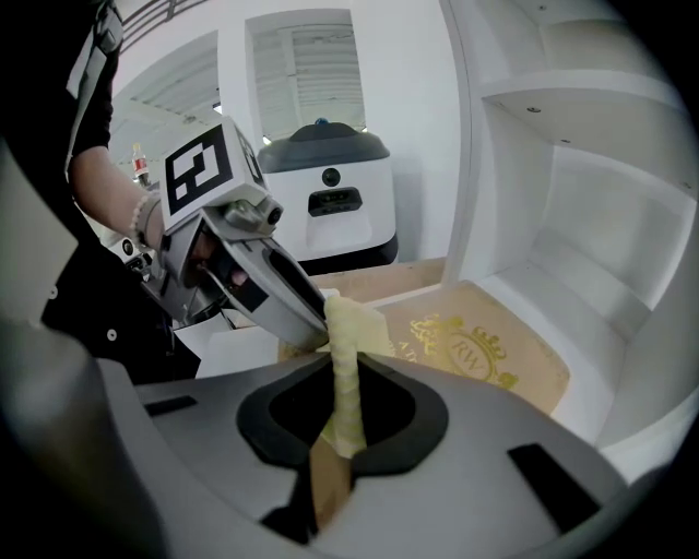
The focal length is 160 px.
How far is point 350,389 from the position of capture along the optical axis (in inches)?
3.33

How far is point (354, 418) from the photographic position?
83mm

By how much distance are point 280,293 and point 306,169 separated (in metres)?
0.446

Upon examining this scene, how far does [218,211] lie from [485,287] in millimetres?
315

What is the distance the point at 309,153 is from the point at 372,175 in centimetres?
20.3

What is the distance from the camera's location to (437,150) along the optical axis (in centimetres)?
44.8

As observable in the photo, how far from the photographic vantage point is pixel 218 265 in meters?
0.098

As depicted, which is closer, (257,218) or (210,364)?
(257,218)

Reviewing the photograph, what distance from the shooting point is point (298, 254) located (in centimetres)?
52.9

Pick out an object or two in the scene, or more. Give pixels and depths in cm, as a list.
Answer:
- cover (481, 351): 10.2 cm
- cloth (346, 361): 8.8 cm

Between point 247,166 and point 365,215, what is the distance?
1.544ft

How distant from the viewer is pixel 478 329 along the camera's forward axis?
11.9 cm

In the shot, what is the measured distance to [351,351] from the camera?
0.092m

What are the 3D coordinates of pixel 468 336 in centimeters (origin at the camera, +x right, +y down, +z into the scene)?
(9.8, 5.3, 11.6)

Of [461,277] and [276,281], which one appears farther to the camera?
[461,277]

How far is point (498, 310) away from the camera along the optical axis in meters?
0.130

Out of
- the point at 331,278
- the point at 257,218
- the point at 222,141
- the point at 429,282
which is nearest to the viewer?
the point at 222,141

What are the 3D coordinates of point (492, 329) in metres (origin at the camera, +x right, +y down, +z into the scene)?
(0.126, 0.049, 0.115)
